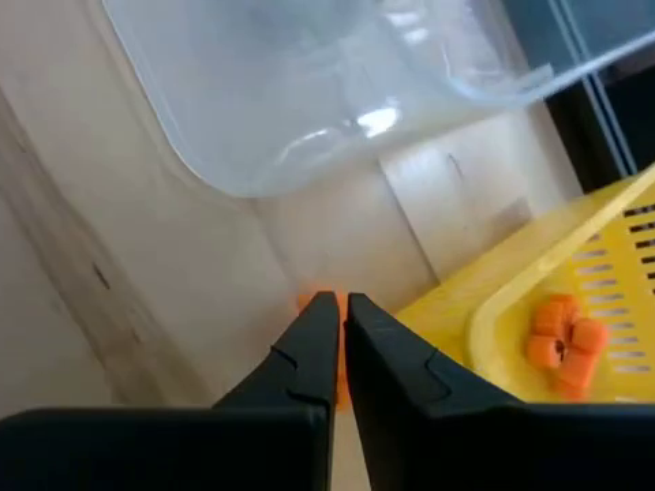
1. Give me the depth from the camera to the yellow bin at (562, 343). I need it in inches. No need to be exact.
Looks like 7 in.
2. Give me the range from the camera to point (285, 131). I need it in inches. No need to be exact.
It's roughly 5 in from the lens.
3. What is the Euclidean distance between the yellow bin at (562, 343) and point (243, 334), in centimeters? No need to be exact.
Looks like 13 cm.
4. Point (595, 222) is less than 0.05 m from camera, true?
No
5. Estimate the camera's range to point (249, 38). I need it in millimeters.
Somewhere near 136 mm.
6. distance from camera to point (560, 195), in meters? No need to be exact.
Its depth is about 0.23 m.
